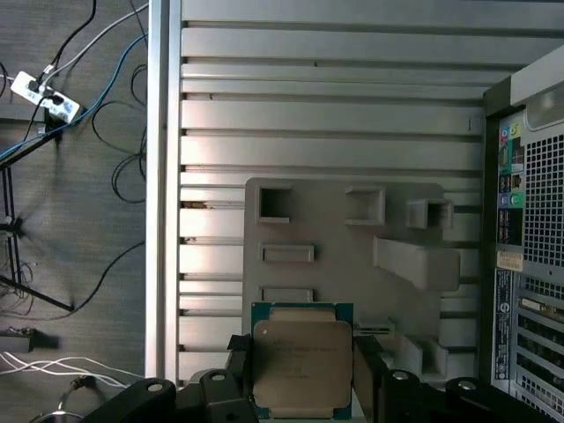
Quick one: depth of the cpu located at (301,374)? I need it in meters. Just the number.
0.144

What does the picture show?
A black gripper holds a processor above a grey moulded tray on a ribbed metal table, with a computer at the right and cables on the floor at the left.

Need depth of pixel (138,13) from the camera. I need it in meters. Just the number.
1.175

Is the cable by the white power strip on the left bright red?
No, the brightly coloured cable there is blue, alongside black and white ones.

hey which is further back, the spot located at (529,265) or pixel (387,30)
pixel (387,30)

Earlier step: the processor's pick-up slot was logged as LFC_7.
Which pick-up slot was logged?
The logged pick-up slot was LFC_7.

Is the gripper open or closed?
The gripper is closed on a square chip with a metal top.

